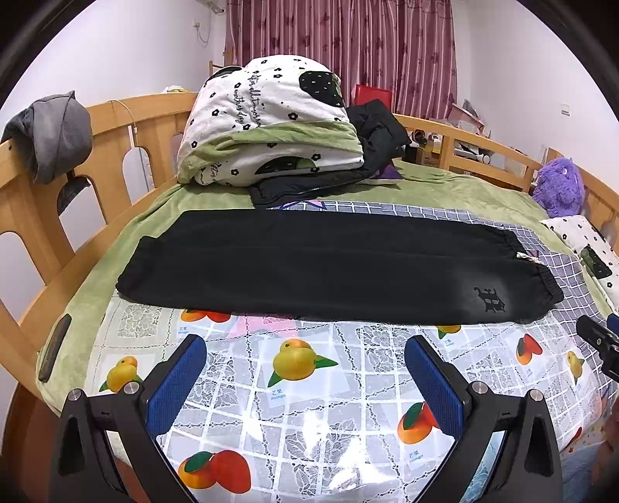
Question: How far back from the lens is the spot at pixel (485, 201) in cm? Just the number.
Answer: 76.1

Question: How far away from the viewer does the fruit-print sheet @ (309, 387) sit in cm? Just the number.
Answer: 24.8

Question: What's the straight distance from the spot at pixel (485, 201) over to the fruit-print sheet @ (309, 387) in cm? Just the number.
Answer: 100.2

Question: Between the spot at pixel (202, 430) and the spot at pixel (246, 418), what's the distance in cm? Just the number.
Answer: 5.4

Question: Distance between the spot at pixel (204, 222) and the spot at pixel (248, 183) please
Use cm. Just the number.
Answer: 24.0

Question: Camera-wise, the spot at pixel (246, 418) or the spot at pixel (248, 183), which is closer?
Answer: spot at pixel (246, 418)

